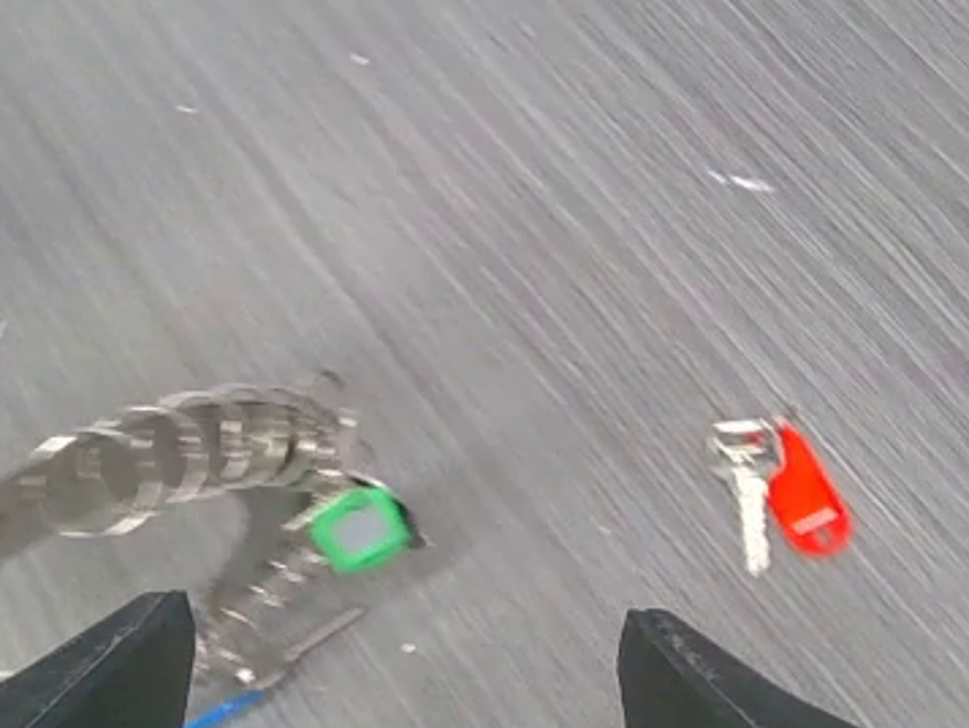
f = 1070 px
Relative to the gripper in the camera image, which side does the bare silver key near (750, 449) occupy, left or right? right
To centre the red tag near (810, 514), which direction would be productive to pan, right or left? right
